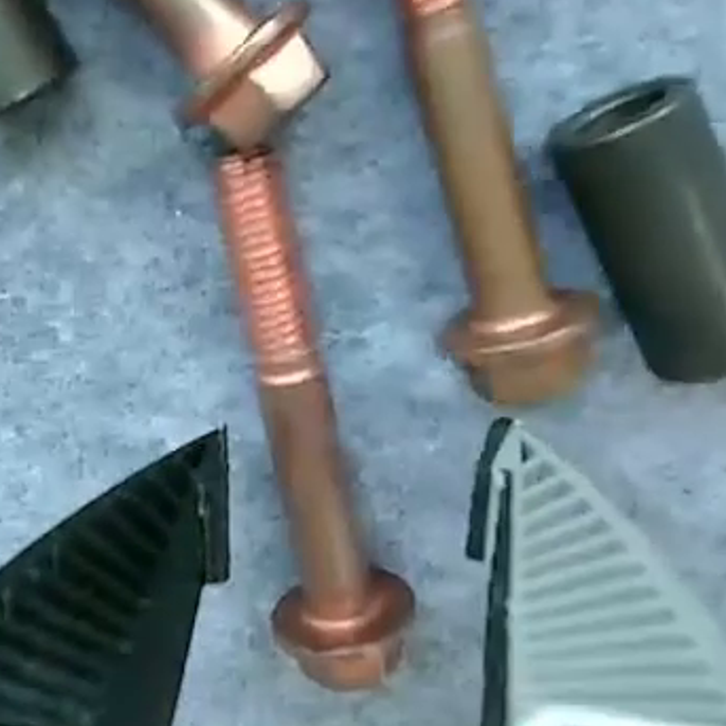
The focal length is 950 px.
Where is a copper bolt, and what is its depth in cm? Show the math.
Position in the image: (341, 623)
Opposite edges: (295, 235), (352, 686)
Size in the image = sqrt((352 - 295)^2 + (686 - 235)^2) = 455 px
Actual size ≈ 6.1 cm
Distance = focal length * actual size / size in the image = 950 * 6.1 / 455 = 12.7 cm
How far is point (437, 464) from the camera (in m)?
0.13
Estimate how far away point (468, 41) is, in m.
0.11
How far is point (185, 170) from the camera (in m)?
0.12
